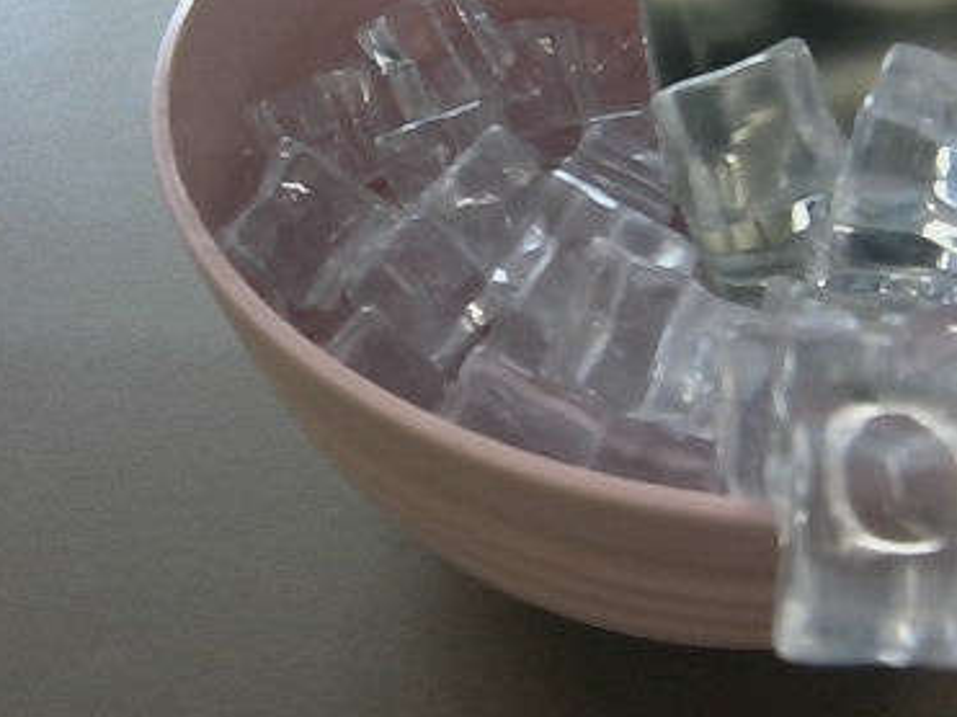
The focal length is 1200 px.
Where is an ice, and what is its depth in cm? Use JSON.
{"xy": [754, 140], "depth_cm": 17.7}
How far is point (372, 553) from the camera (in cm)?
25.0
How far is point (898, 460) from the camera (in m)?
0.121
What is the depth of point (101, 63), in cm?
38.4
